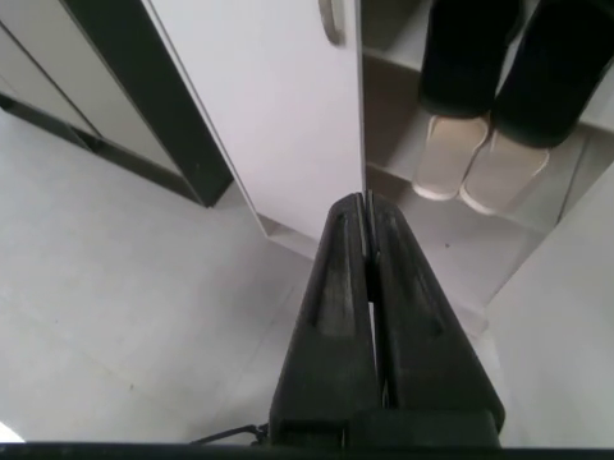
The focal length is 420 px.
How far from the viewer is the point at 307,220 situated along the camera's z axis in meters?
0.815

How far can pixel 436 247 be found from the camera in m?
0.798

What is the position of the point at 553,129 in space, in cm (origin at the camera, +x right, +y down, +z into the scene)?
(20.3, -8.3, 32.9)

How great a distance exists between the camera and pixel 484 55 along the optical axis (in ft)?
1.168

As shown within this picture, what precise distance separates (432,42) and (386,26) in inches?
3.10

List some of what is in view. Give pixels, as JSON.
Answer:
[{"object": "pale floor", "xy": [95, 294]}]

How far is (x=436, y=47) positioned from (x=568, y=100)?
12.0 centimetres

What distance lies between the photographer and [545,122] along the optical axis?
1.086 ft

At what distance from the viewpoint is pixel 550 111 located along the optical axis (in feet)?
1.084

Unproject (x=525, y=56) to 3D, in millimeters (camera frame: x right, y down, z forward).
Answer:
(186, -147, 341)

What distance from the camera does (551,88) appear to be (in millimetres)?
331

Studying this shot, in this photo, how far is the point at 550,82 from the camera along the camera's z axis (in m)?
0.331

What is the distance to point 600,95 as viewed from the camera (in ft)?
1.137
